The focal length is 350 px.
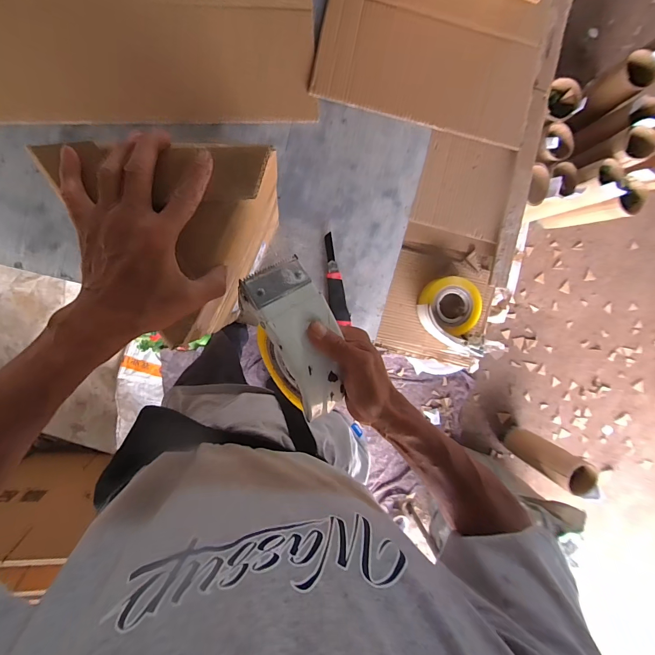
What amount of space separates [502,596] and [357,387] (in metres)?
0.202

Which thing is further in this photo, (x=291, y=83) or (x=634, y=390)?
(x=634, y=390)

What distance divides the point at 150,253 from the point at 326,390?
0.201 meters

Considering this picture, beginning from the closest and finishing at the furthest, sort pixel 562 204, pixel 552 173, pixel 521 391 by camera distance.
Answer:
pixel 552 173, pixel 562 204, pixel 521 391

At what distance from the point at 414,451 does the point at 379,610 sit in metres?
0.158

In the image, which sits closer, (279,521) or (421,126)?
(279,521)

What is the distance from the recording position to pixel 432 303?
0.726m

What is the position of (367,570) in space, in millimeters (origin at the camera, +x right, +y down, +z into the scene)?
(28, 168, 243)

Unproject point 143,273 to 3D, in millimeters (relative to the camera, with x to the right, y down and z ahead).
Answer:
(-150, -44, 287)

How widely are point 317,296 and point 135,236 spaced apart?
166 millimetres

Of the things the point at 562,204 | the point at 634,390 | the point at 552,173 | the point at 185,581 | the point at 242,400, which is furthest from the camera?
the point at 634,390

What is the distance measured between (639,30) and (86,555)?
2664 mm

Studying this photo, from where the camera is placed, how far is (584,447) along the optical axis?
1.803 m

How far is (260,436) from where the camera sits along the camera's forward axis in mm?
483

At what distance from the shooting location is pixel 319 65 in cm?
68.9

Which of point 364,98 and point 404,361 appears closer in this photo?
point 364,98

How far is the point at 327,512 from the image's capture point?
0.294 meters

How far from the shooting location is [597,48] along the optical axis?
1.742 m

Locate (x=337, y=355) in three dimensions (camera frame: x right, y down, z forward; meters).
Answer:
(0.009, 0.026, 0.326)

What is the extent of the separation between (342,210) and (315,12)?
388 mm

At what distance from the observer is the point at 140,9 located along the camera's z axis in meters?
0.694

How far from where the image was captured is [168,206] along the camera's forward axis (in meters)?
0.300

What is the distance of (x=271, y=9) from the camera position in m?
0.668
